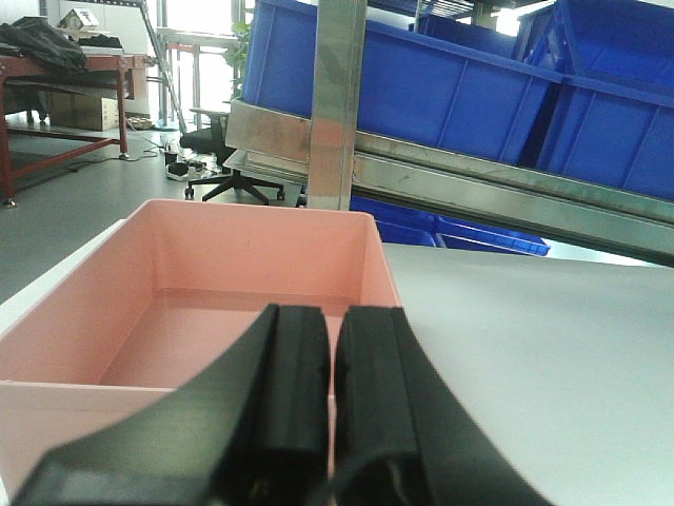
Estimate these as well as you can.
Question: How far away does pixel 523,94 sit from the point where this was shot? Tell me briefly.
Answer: Approximately 75.9 cm.

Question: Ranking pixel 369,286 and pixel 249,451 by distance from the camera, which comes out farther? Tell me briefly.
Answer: Pixel 369,286, it's more distant.

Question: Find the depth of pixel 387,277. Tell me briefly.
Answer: Its depth is about 40.1 cm.

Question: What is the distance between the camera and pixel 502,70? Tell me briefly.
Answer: It's 75.2 cm away.

